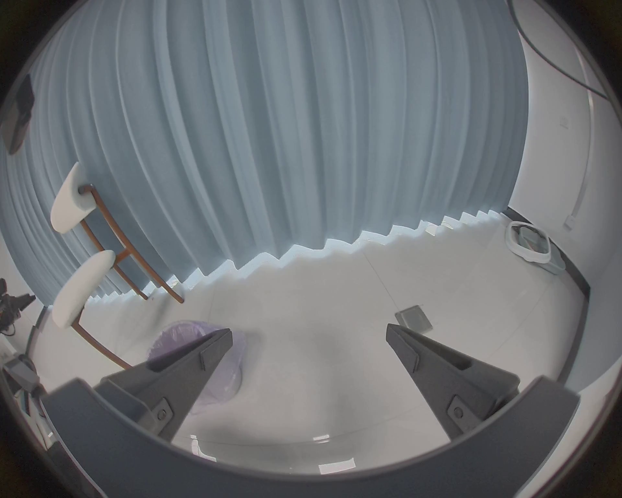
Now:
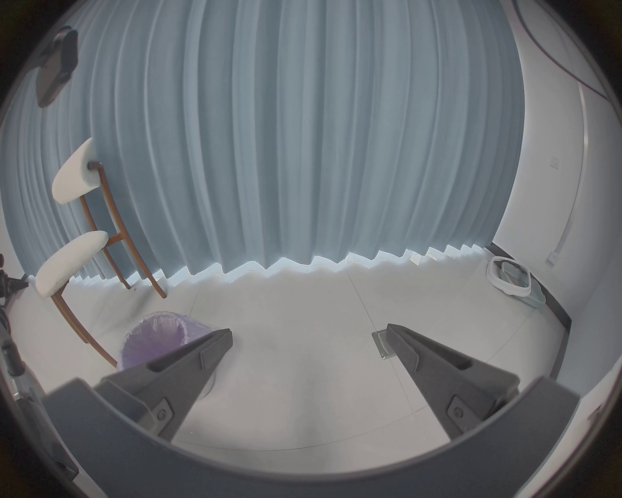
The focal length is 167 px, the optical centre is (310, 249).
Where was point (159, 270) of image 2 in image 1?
[173, 276]
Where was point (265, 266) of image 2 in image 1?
[278, 257]
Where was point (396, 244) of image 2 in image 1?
[410, 217]
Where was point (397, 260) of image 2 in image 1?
[412, 233]
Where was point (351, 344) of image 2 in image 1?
[375, 327]
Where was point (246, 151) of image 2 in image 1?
[238, 141]
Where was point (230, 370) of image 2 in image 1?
[256, 367]
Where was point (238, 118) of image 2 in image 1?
[224, 107]
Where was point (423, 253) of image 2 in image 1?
[438, 223]
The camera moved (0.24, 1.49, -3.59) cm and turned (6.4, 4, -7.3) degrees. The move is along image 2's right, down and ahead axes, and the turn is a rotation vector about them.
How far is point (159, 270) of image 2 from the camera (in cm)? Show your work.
Match in image 1: (173, 276)
Lens distortion: too large to triangulate
Depth by eye ≈ 80.1 cm
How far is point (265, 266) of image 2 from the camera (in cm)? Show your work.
Match in image 1: (278, 257)
Lens distortion: small
Without the rotation = (278, 257) rotated by (-6.4, -4, 7.3) degrees = (263, 271)
Shift in y = 271 − 266 = 5 px, too small to triangulate
Depth by eye ≈ 85.6 cm
